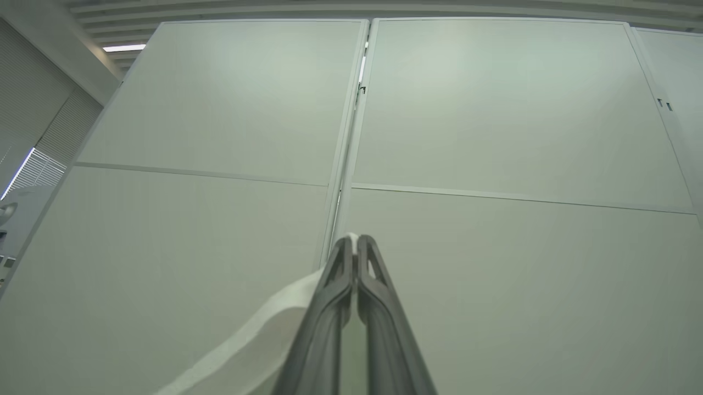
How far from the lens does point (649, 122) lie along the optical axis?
586mm

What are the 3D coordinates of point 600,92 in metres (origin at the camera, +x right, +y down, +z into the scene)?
(0.606, -0.308, 0.629)

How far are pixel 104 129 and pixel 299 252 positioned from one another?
2.156 ft

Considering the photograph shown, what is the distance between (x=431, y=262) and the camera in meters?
0.522

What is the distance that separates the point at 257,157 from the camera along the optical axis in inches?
25.30

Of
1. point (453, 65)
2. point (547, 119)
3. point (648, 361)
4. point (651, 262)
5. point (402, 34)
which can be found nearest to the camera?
point (648, 361)

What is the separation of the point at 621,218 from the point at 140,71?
1.271 m

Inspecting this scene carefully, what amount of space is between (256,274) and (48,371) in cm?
43.4

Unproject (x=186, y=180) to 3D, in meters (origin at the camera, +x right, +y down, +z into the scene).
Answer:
(-0.383, -0.093, 0.632)

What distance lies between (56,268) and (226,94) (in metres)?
0.563

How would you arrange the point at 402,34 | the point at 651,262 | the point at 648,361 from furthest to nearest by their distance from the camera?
1. the point at 402,34
2. the point at 651,262
3. the point at 648,361

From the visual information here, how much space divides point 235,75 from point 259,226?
1.532ft

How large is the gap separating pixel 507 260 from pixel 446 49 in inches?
22.94

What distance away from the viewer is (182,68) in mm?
778

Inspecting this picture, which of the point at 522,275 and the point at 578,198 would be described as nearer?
the point at 522,275

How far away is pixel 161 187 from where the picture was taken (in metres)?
0.629

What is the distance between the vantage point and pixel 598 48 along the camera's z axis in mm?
683

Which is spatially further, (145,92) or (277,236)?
(145,92)

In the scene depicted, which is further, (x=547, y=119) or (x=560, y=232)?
(x=547, y=119)

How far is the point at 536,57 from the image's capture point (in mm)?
690

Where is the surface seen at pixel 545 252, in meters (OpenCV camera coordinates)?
(0.373, 0.062, 0.510)

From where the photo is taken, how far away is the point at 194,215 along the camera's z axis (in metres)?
0.595

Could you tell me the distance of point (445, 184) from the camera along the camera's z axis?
58.1cm
